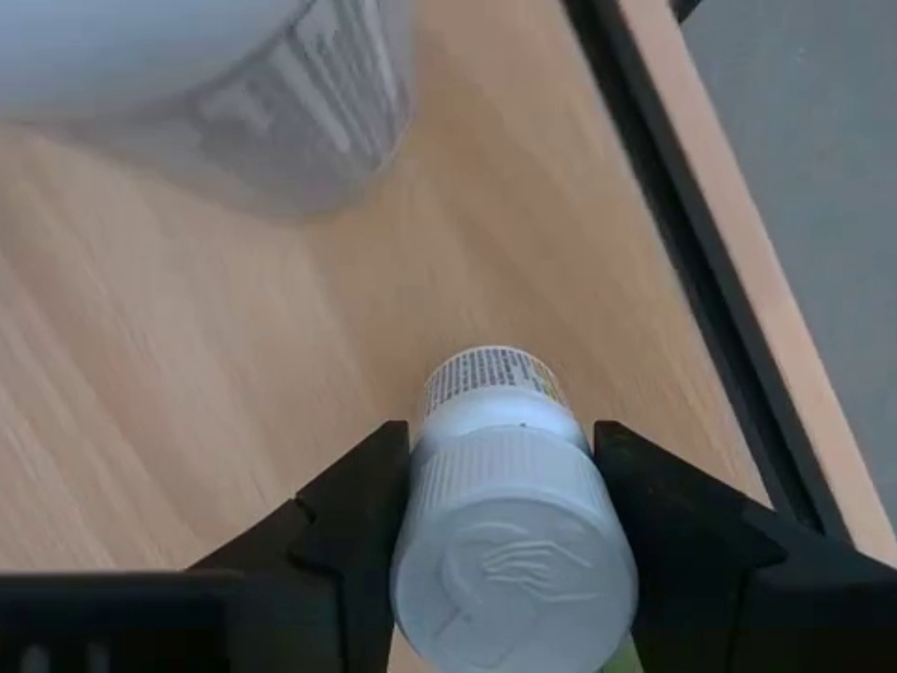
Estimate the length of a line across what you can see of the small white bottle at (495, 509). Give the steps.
Actual size ≈ 2.7 cm
Endpoints: (406, 509), (613, 509)
Size in the image = 613 − 406 = 207 px
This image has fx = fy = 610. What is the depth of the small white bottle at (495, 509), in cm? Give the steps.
Distance = focal length × actual size / size in the image = 610 × 2.7 / 207 = 8.0 cm
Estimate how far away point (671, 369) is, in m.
0.151
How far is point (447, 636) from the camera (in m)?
0.078
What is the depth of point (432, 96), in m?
0.145
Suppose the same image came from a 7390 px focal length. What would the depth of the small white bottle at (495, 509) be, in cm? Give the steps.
Distance = focal length × actual size / size in the image = 7390 × 2.7 / 207 = 96.4 cm
